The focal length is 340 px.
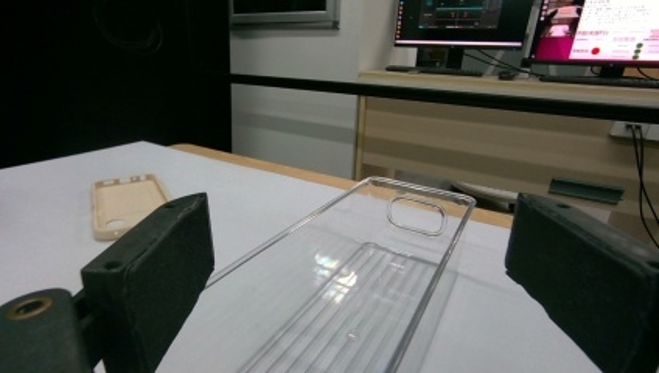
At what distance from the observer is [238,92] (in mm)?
1868

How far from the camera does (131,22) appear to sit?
4.529 ft

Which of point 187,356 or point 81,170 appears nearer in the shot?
point 187,356

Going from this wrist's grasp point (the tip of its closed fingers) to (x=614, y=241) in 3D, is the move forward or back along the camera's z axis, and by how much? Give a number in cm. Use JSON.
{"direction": "back", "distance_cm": 4.6}

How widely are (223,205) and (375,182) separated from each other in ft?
0.682

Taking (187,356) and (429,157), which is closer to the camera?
(187,356)

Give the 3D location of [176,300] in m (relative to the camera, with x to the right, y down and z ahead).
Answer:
(-0.034, 0.025, 0.074)

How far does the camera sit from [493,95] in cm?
99.3

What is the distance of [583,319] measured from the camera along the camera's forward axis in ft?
0.230

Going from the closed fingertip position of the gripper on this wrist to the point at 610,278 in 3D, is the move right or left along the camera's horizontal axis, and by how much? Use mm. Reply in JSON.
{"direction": "right", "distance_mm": 44}

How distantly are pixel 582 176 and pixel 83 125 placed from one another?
188.4 centimetres

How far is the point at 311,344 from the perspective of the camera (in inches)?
8.70

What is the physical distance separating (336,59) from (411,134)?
468 millimetres

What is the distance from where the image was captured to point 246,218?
0.394 meters

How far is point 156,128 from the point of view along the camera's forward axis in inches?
61.41

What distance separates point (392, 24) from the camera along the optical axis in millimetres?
1720

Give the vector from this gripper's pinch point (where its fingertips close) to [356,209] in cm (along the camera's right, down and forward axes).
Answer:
(1.8, 1.6, 21.0)

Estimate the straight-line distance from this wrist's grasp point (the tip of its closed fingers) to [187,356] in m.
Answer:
0.136

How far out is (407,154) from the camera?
1.524 metres

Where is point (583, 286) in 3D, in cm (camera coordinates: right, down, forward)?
(5.3, 2.1, 7.0)

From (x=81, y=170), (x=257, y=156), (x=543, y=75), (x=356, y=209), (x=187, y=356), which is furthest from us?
(x=257, y=156)

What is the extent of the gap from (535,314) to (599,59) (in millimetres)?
1578

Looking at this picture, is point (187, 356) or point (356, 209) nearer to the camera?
point (187, 356)

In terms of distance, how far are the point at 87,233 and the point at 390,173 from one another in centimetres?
153.4

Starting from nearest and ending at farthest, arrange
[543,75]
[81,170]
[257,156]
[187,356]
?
[187,356], [81,170], [543,75], [257,156]

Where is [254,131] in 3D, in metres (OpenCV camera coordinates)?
(-0.417, -0.304, 1.889)

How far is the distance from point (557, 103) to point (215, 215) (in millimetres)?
953
